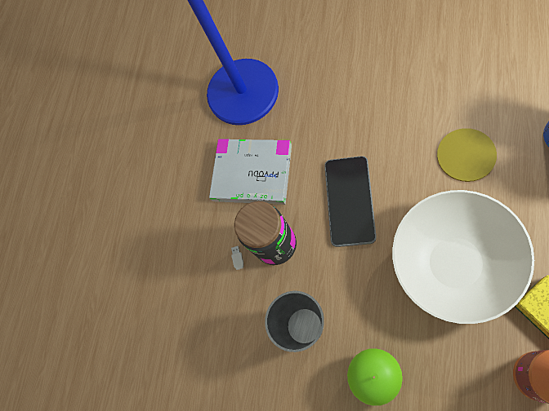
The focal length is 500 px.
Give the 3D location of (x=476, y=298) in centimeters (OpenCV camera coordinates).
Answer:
(28.8, 13.2, 70.3)

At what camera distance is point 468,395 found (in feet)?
2.224

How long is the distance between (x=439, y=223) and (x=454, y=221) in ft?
0.075

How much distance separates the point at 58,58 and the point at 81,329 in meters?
0.534

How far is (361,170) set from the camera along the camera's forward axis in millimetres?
801

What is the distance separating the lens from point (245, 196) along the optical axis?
2.676ft

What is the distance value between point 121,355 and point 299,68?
1.844 ft

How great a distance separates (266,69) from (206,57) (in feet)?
0.422

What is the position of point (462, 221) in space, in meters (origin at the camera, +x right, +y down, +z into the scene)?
(0.281, 0.024, 0.736)

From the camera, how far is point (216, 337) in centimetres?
77.6

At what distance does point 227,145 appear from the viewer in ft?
2.790

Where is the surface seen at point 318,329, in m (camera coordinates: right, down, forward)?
(0.065, 0.185, 0.743)

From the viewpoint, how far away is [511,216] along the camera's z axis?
2.232 ft

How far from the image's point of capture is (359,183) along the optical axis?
2.606ft

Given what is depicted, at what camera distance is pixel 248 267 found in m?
0.799

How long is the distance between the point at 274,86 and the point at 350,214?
0.881 feet

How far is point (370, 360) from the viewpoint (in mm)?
659

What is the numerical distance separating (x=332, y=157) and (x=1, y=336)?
2.035ft
